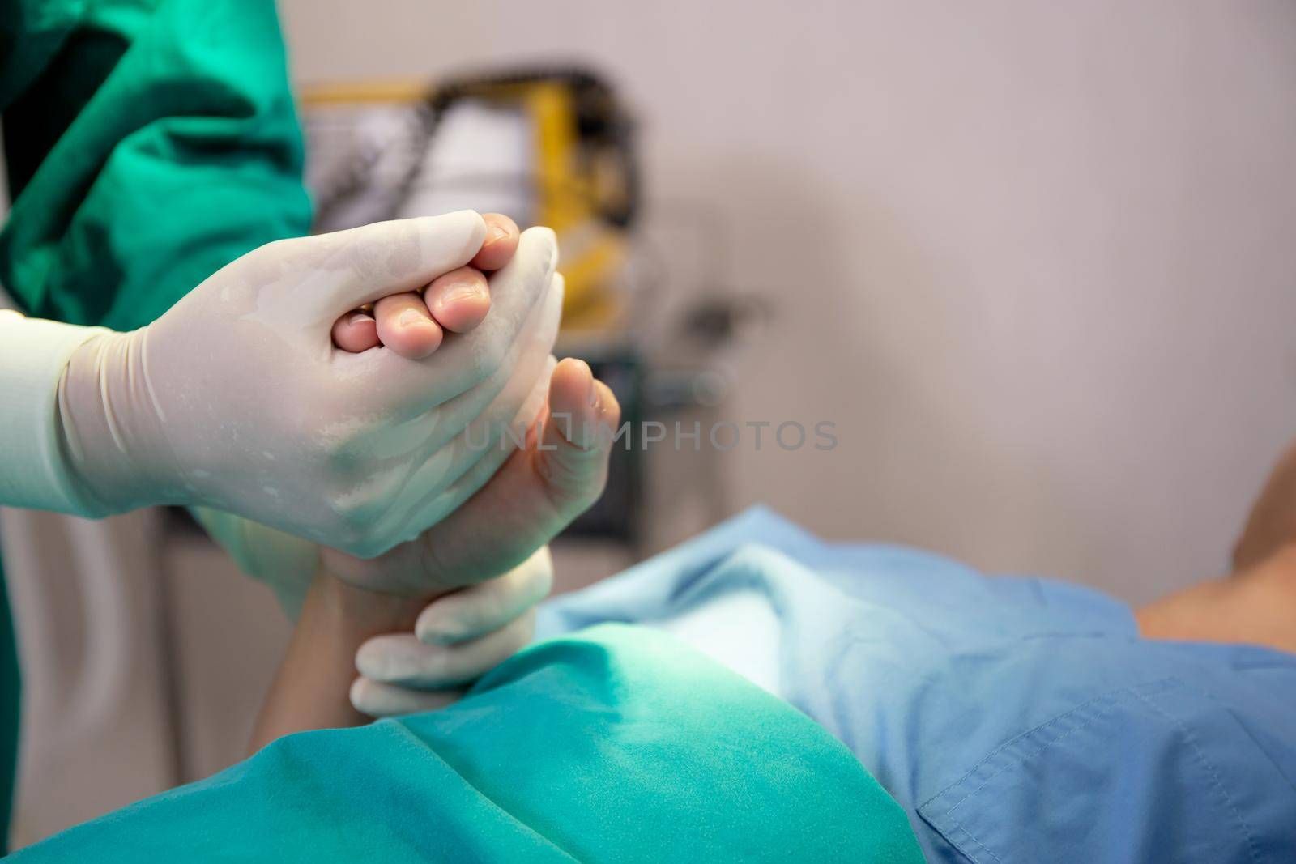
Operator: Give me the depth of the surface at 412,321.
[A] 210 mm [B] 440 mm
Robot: B
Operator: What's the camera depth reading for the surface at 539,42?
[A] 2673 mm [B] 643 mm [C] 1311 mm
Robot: C
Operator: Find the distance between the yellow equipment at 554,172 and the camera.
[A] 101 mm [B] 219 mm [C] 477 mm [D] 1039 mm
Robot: D
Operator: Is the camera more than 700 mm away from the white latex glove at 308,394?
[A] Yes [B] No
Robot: B
